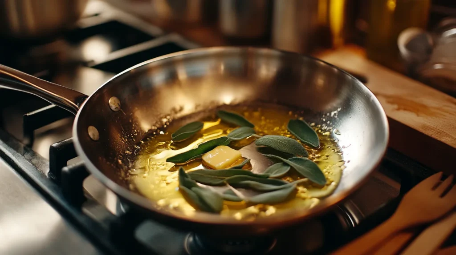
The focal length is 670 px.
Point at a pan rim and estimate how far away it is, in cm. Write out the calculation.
Pixel: (213, 217)
Edges: (81, 157), (382, 157)
Span in pixels = 382 - 81 = 301 px
True span ≈ 21.4 cm
Depth = focal length * true span / span in pixels = 670 * 21.4 / 301 = 47.6 cm
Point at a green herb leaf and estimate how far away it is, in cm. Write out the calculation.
Pixel: (221, 175)
Edges: (190, 176), (277, 180)
Span in pixels = sqrt((277 - 190)^2 + (180 - 176)^2) = 87 px
True span ≈ 7.4 cm
Depth = focal length * true span / span in pixels = 670 * 7.4 / 87 = 57.0 cm
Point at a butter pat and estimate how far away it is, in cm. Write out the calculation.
Pixel: (221, 157)
Edges: (202, 160), (241, 154)
Span in pixels = sqrt((241 - 202)^2 + (160 - 154)^2) = 39 px
True span ≈ 3.5 cm
Depth = focal length * true span / span in pixels = 670 * 3.5 / 39 = 60.1 cm
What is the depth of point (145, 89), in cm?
67.0
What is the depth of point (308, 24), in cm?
79.2
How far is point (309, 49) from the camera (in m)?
0.813
